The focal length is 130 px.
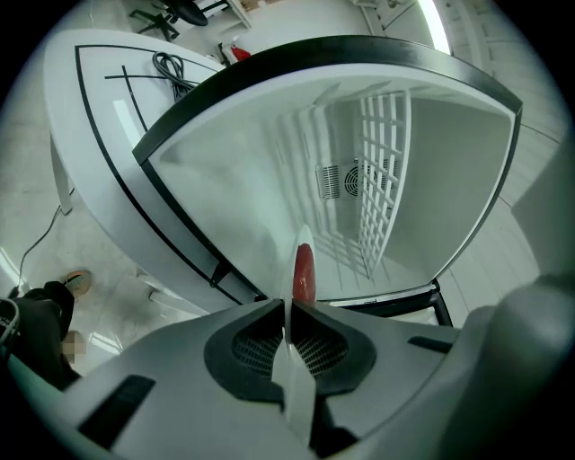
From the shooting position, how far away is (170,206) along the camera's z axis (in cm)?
15.3

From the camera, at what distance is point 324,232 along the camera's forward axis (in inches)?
16.73

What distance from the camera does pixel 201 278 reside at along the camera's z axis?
0.209 m

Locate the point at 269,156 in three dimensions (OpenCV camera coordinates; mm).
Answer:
(-39, -161, 280)

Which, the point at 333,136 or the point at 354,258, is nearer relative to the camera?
the point at 333,136

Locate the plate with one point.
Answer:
(287, 270)

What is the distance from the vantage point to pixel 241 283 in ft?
0.984

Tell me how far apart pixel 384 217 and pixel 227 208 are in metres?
0.256

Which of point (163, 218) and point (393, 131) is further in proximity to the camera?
point (163, 218)

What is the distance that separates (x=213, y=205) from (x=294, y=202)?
0.734 ft

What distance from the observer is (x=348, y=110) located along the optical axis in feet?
0.642

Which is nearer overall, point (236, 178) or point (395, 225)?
point (236, 178)

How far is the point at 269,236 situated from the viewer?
1.191 ft

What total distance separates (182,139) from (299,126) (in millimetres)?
219

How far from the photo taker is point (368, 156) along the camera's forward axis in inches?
8.07

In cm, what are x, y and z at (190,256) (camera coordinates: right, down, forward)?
(-15.4, 4.4, 19.2)

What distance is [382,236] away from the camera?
212mm

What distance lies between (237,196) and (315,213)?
223mm
